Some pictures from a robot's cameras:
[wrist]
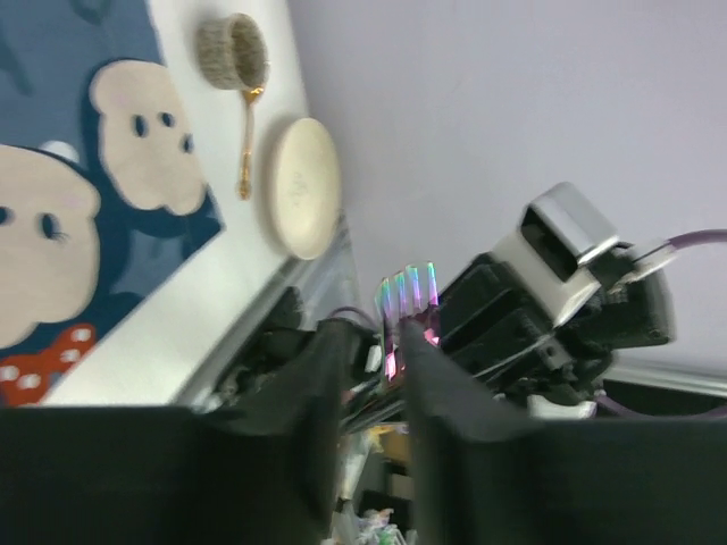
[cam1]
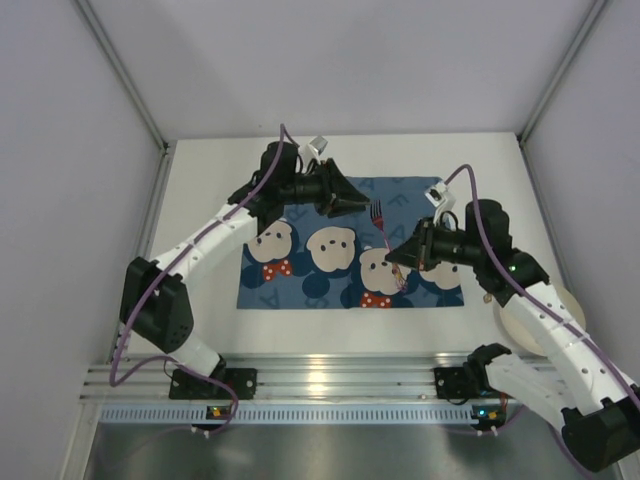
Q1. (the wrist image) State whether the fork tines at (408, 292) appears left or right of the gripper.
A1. right

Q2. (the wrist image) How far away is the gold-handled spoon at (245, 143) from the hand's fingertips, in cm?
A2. 44.0 centimetres

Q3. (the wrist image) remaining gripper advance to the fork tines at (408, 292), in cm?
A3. 1.2 centimetres

